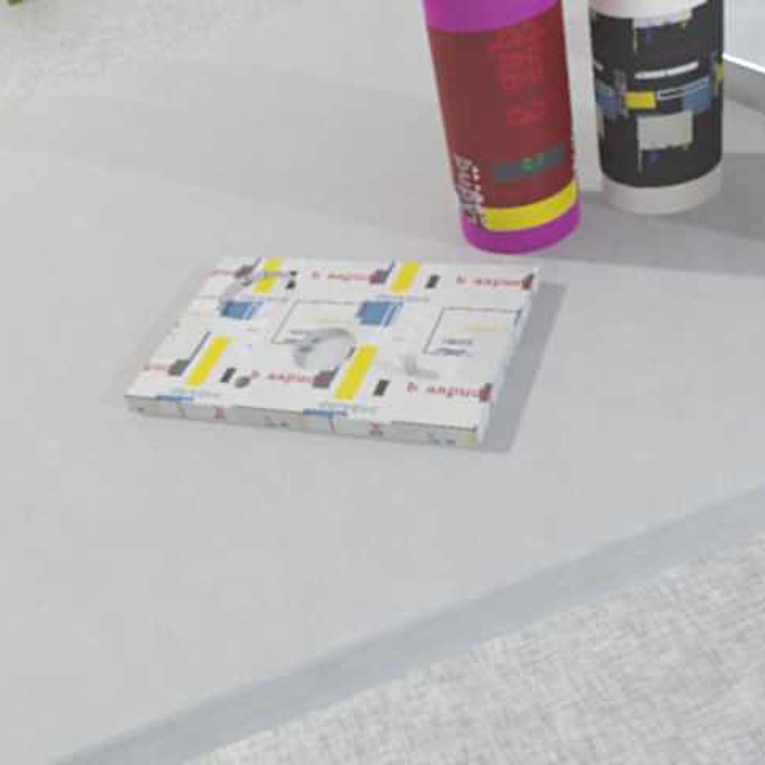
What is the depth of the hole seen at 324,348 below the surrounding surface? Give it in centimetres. 0.4 centimetres
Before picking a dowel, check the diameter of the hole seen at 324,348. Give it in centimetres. 3.2 centimetres
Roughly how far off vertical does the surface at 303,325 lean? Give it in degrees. 89°
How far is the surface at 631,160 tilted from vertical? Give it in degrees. 0°
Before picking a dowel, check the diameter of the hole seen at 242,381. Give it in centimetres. 0.9 centimetres
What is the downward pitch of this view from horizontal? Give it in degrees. 40°
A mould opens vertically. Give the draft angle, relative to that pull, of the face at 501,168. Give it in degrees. 0°
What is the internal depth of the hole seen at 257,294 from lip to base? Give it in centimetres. 0.4 centimetres
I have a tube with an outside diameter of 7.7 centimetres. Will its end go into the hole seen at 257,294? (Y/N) N
